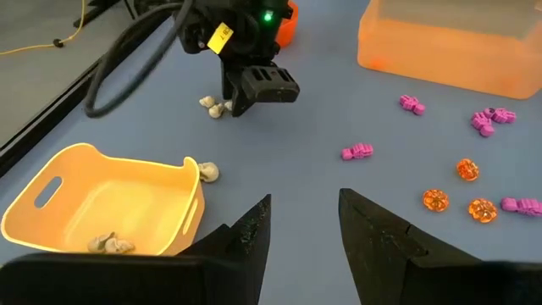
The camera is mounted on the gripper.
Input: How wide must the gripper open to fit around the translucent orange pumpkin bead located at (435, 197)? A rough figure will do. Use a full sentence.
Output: The span of the translucent orange pumpkin bead located at (435, 197) from edge to edge is 24 mm.
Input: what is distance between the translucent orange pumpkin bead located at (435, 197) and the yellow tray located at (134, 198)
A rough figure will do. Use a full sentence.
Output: The Euclidean distance from the translucent orange pumpkin bead located at (435, 197) to the yellow tray located at (134, 198) measures 318 mm.
